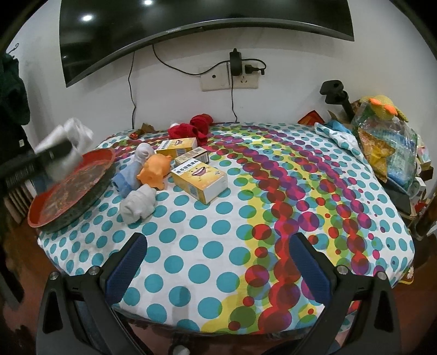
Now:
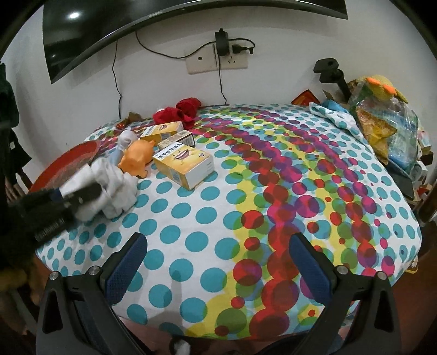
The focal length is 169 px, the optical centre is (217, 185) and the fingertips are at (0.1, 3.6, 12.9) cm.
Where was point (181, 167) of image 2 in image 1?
[199, 183]
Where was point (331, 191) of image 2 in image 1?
[330, 208]
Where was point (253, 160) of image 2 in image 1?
[262, 179]
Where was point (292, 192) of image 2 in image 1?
[296, 208]
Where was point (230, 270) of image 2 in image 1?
[242, 274]
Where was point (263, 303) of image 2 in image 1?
[270, 302]
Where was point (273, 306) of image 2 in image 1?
[278, 305]
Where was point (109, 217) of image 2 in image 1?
[128, 224]
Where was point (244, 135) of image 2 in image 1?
[254, 154]
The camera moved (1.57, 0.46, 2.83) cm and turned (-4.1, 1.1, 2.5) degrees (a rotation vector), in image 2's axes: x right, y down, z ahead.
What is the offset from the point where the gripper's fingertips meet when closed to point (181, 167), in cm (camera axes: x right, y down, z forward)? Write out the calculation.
Match in image 1: (199, 183)
Lens distortion: too large to triangulate
Estimated depth ≈ 21.6 cm
Right of the camera = (x − centre x) × depth / focal length = (181 − 217) × 21.6 / 169 = -4.6 cm
Down from the camera = (y − centre y) × depth / focal length = (167 − 185) × 21.6 / 169 = -2.3 cm
Offset = (right, down, depth) − fingertips = (-4.6, -2.3, 21.6) − (0.1, 3.6, 12.9) = (-4.7, -5.9, 8.7) cm
Between the fingers? no
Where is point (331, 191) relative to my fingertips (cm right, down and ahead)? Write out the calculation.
Match in image 1: (330, 208)
Lens distortion: too large to triangulate
Estimated depth ≈ 18.8 cm
Right of the camera ≈ 15.2 cm
Down from the camera ≈ 0.8 cm
Offset = (right, down, depth) − fingertips = (15.2, 0.8, 18.8) − (0.1, 3.6, 12.9) = (15.1, -2.8, 5.9) cm
Between the fingers? no
